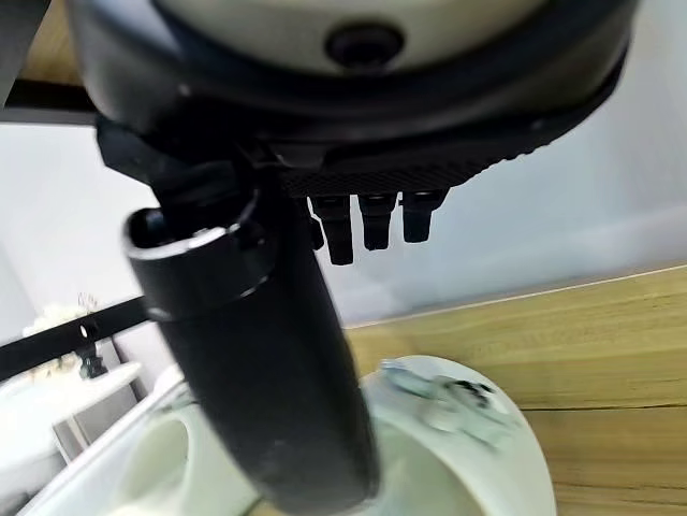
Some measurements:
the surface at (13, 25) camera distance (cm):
18.9
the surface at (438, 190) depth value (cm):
11.2
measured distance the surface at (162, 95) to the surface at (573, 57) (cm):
5.9
